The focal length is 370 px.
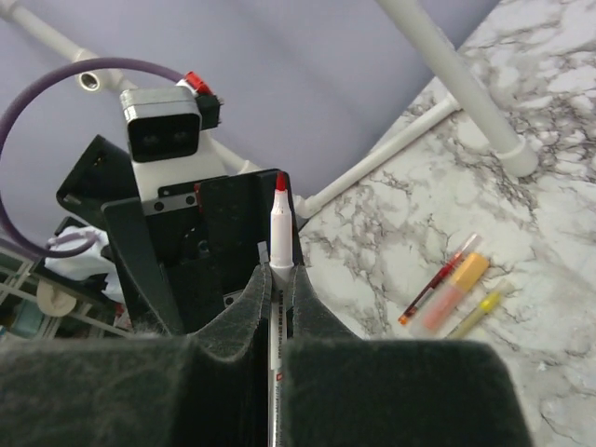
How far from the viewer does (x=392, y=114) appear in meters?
0.744

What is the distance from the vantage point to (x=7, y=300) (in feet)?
7.381

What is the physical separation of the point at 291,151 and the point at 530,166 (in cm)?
43.3

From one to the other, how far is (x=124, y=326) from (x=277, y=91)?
2285 mm

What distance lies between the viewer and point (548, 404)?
0.990ft

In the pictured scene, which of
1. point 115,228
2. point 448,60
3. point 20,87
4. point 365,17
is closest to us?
point 115,228

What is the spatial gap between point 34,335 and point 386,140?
255.2 cm

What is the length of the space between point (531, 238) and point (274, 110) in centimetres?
47.9

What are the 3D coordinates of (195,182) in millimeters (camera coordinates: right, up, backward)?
(-70, 29, -243)

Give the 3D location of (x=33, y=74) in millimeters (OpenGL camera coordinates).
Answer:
(-403, 228, -544)

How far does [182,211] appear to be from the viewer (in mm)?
238

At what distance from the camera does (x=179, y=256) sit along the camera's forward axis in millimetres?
243

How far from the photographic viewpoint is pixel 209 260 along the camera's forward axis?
0.243 m

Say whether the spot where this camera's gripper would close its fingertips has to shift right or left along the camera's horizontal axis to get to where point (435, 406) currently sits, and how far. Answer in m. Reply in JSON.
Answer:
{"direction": "right", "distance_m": 0.017}

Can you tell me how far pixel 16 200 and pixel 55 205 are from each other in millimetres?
58

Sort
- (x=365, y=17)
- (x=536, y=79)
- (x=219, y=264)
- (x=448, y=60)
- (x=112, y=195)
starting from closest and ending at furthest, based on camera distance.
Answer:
(x=219, y=264)
(x=112, y=195)
(x=448, y=60)
(x=536, y=79)
(x=365, y=17)

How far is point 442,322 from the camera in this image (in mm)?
410

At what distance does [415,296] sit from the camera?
0.459 m

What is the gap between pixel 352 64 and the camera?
67.8cm

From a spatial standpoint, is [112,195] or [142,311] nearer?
[142,311]

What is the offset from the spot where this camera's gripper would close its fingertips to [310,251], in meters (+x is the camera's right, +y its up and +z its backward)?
(0.024, -0.029, -0.543)

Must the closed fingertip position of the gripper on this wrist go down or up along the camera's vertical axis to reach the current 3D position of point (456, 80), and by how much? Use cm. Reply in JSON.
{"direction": "up", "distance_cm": 15.8}

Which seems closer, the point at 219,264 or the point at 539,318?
the point at 219,264

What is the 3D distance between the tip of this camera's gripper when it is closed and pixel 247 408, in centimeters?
9.2

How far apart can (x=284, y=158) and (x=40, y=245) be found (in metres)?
0.482

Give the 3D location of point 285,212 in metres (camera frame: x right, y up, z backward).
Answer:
(-0.006, 0.005, -0.142)

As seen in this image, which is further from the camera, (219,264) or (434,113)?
(434,113)
